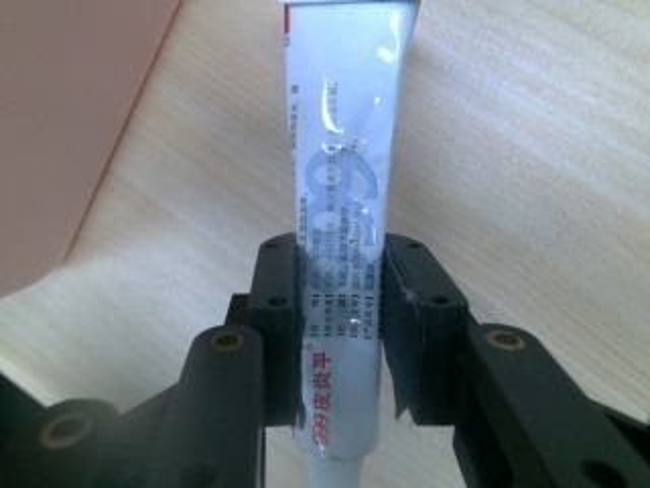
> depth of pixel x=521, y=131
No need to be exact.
0.12 metres
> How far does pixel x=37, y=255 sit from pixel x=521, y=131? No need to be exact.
0.15 metres
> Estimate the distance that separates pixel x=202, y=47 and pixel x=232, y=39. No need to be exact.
0.01 metres
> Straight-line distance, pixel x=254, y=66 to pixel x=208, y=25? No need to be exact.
0.02 metres
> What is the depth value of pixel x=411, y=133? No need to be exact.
0.13 metres
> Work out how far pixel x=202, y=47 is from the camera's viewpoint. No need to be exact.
0.13 metres
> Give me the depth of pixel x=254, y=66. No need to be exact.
0.13 metres
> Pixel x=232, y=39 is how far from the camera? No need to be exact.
0.13 metres
